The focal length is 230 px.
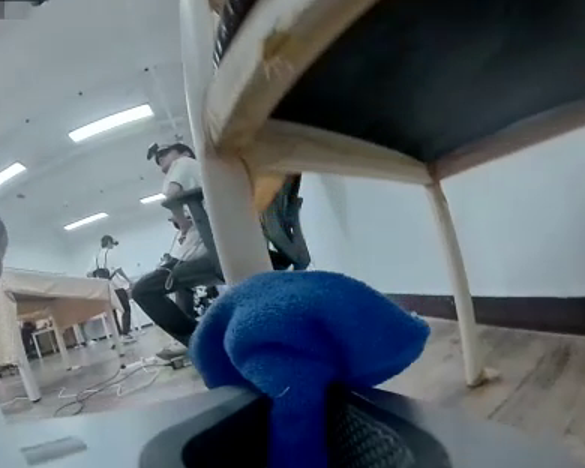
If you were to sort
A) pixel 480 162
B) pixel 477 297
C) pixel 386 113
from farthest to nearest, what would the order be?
pixel 477 297
pixel 480 162
pixel 386 113

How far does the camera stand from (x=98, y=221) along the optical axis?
4.625m

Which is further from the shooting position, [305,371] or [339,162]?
[339,162]

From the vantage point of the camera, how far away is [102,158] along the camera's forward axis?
3.660 meters

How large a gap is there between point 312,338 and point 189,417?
0.182 feet

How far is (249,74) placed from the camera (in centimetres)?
8.5

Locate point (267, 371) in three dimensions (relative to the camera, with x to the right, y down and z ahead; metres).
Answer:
(-0.011, 0.055, 0.081)

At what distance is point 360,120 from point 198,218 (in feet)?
2.704

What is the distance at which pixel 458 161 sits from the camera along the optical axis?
0.292m

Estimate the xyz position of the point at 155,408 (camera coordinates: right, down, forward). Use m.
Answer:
(-0.047, 0.056, 0.056)

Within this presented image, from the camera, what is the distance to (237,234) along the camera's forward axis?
4.88 inches

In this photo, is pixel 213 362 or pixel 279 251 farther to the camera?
pixel 279 251

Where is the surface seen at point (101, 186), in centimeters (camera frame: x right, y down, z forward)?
(-426.8, -120.5, 432.3)

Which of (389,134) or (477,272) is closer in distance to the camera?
(389,134)

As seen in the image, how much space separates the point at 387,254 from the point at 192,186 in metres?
0.915

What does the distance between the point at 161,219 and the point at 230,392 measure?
5.860m

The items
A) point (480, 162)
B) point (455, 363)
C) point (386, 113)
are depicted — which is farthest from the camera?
point (455, 363)

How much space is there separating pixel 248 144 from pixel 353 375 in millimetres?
134

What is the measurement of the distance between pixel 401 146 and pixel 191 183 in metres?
0.987

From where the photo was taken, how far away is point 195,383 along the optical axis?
693 mm

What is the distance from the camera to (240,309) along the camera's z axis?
0.307 ft

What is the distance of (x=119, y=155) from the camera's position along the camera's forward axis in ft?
12.480

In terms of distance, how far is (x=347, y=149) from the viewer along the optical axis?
0.676ft
